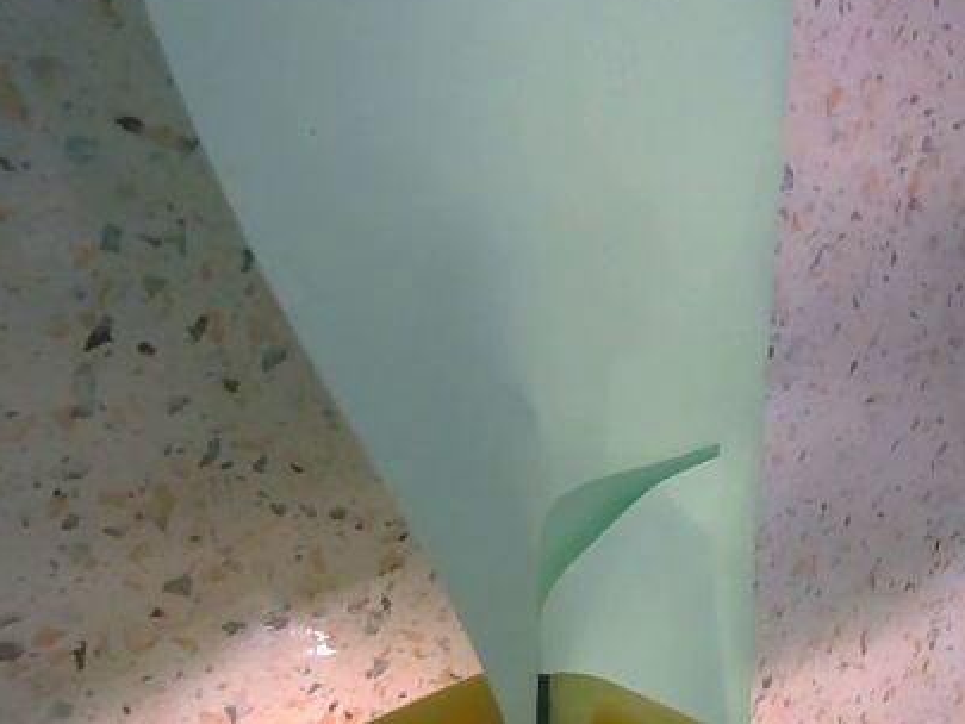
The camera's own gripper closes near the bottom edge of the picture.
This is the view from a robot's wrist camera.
Query: In the picture from the camera on the wrist, what's the up/down difference between the paper at (475, 48) and the gripper's direction line? Answer in a sentence.
Result: It's 6.0 cm up.
Query: How far forward until the jaws are level with the paper at (475, 48)? Tell me briefly.
Result: Roughly 3.6 cm.
Query: Which way is the paper at (475, 48) from the fingertips, left or right, and how far? Tell me briefly.
Result: Maybe 0.7 cm to the left.
